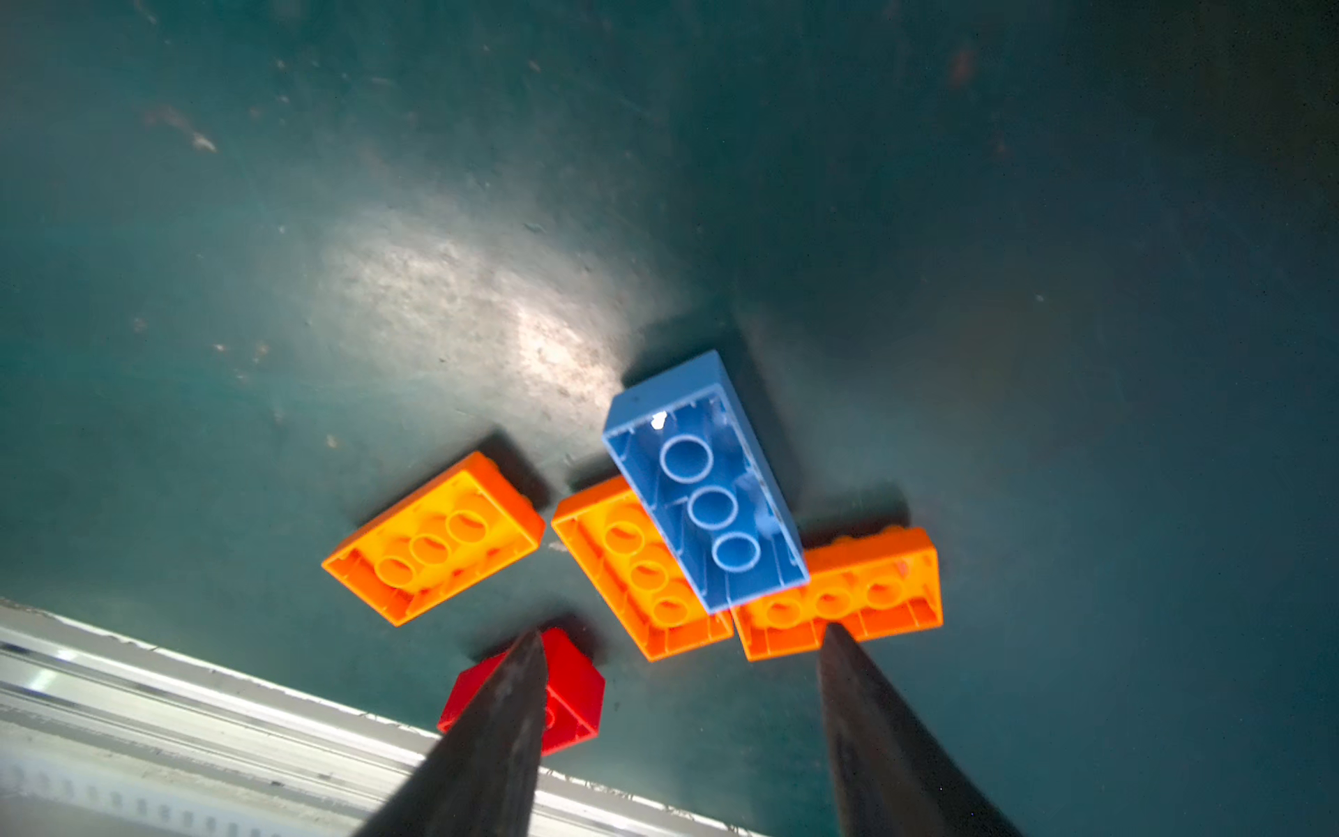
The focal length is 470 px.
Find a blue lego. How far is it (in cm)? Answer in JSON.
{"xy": [681, 443], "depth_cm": 12.4}
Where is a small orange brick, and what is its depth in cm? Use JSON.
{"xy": [872, 588], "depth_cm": 15.6}
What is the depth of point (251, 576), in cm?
17.0
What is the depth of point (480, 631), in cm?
18.0
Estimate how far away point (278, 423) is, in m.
0.142
